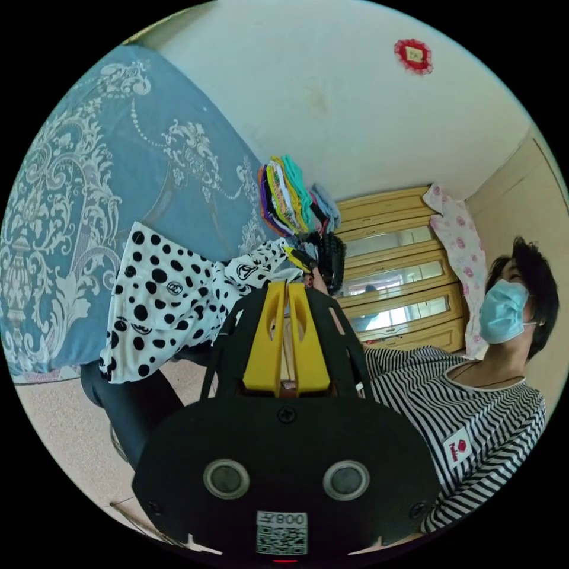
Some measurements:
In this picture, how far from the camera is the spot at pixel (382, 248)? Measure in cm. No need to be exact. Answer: 215 cm.
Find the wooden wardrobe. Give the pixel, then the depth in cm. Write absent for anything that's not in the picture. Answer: (396, 260), 208 cm
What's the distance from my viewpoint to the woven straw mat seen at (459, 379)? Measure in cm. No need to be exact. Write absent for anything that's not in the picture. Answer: absent
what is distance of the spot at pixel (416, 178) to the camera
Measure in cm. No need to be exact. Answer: 172 cm.
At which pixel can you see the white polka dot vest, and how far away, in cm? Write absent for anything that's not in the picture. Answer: (160, 297), 37 cm
